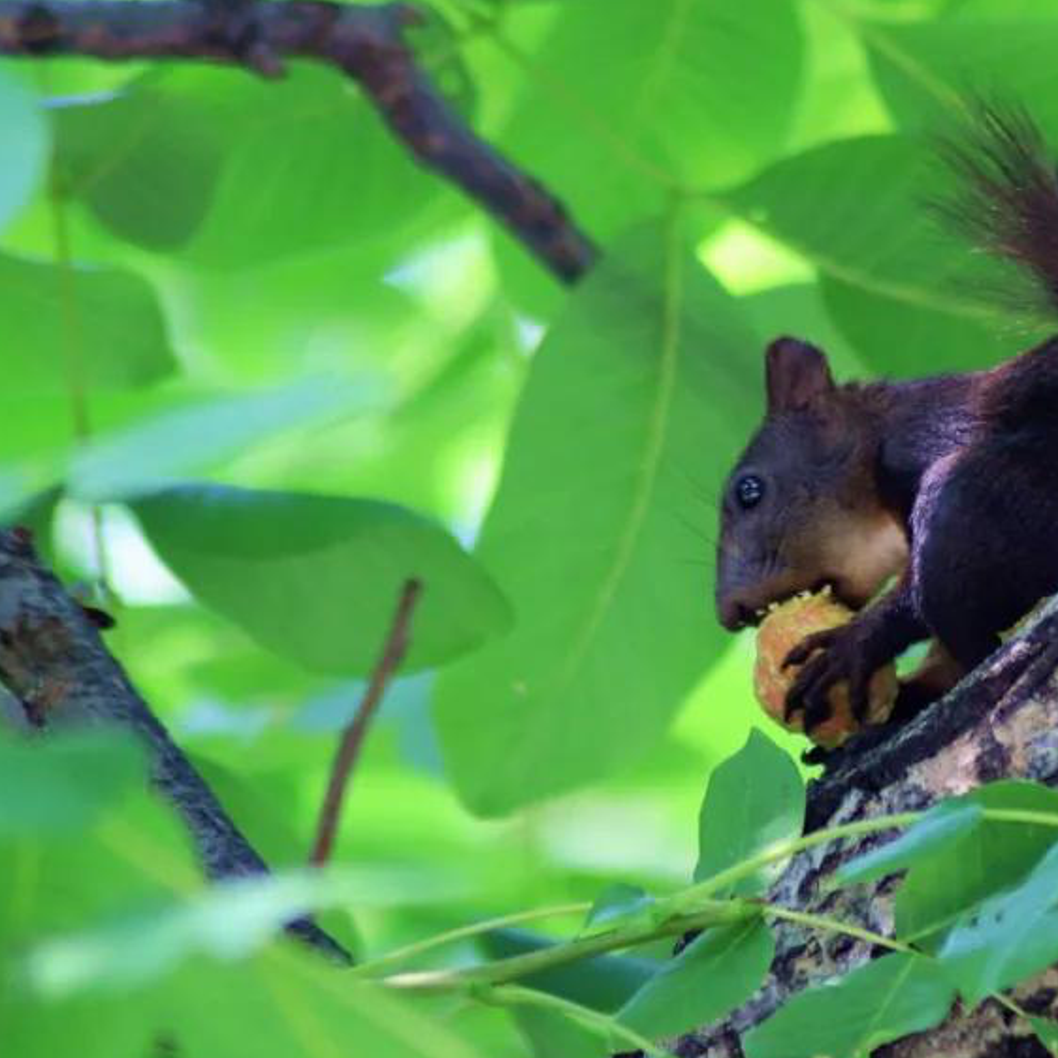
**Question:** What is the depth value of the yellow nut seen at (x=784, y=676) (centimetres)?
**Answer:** 99.2 centimeters

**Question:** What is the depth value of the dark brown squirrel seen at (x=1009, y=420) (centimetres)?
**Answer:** 94.9 centimeters

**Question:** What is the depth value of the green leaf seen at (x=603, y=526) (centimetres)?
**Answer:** 95.1 centimeters

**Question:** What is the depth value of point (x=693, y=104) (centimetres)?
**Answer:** 102.4 centimeters

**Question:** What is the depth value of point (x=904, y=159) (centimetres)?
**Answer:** 95.9 centimeters

